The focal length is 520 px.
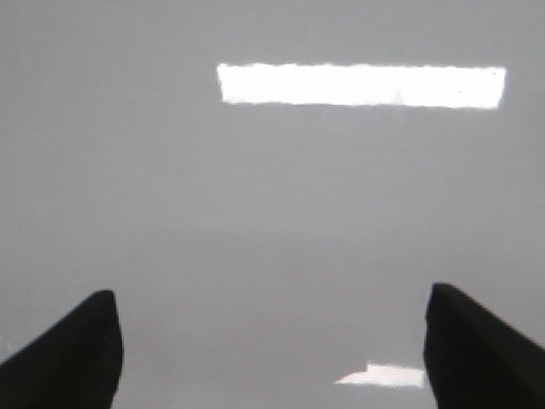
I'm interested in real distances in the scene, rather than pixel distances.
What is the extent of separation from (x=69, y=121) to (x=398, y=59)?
23.1 centimetres

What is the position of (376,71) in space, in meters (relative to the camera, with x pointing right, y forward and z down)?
(0.071, 0.354, -0.091)

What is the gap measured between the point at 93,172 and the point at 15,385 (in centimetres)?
29.6

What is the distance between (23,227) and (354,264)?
222mm

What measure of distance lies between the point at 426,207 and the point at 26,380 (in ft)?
0.97

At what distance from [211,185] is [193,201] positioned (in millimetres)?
16

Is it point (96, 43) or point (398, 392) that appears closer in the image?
point (398, 392)

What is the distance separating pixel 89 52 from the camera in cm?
37.0

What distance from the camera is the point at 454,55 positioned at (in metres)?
0.35

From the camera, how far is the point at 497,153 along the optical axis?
342 millimetres

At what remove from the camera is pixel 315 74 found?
0.36m

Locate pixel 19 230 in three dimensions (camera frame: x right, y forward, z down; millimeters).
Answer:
(-169, 356, 17)

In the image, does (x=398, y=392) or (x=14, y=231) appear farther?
(x=14, y=231)

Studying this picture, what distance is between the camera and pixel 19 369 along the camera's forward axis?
8.4 cm

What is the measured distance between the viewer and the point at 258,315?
13.26 inches

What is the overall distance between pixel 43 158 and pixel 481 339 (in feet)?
1.10

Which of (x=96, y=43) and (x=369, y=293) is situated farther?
(x=96, y=43)

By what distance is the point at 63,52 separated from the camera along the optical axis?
0.37 metres

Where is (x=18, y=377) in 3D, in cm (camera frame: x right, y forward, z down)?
(-3.8, 8.2, 2.6)

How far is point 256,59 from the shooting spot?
36.1 centimetres

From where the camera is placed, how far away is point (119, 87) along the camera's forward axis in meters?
0.36
